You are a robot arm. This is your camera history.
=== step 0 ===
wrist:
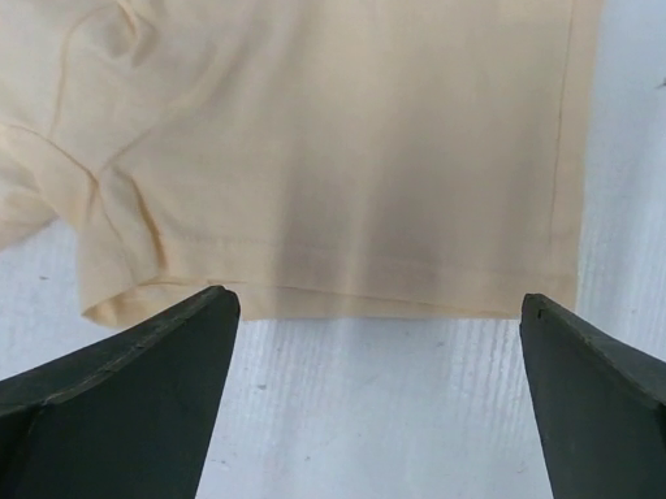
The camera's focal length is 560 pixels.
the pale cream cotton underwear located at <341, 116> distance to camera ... 224 millimeters
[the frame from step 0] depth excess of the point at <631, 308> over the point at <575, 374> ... 122 millimeters
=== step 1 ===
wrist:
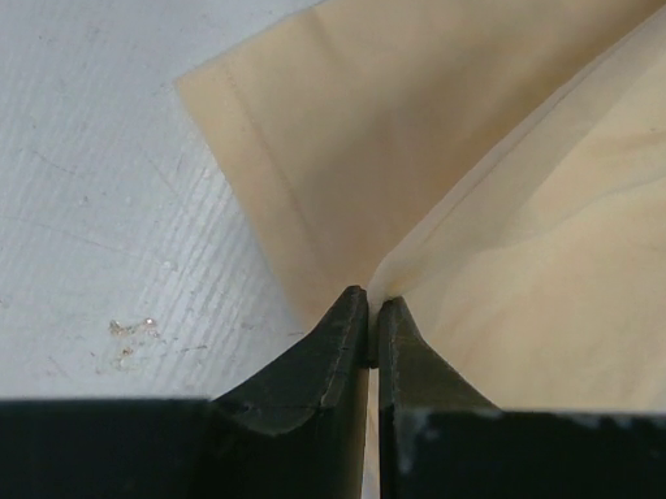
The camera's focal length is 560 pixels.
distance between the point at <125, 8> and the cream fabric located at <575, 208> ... 163 millimeters
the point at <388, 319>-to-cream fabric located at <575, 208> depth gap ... 75 millimeters
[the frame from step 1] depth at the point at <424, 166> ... 191 millimeters
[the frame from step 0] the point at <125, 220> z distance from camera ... 236 millimeters
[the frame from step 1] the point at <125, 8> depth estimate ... 182 millimeters
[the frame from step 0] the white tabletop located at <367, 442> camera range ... 237 millimeters
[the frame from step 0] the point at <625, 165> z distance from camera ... 215 millimeters
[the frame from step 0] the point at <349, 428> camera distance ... 237 millimeters
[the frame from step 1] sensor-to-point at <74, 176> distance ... 190 millimeters
